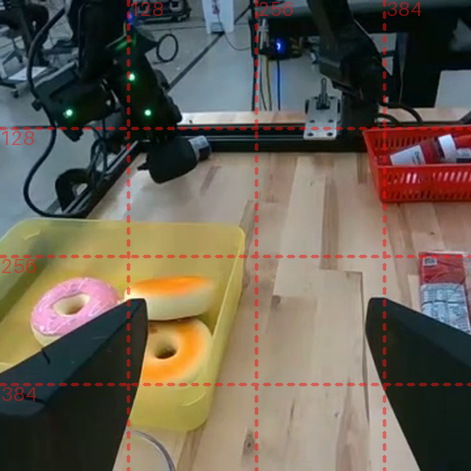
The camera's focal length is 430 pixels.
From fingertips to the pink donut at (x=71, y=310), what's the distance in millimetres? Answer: ~338mm
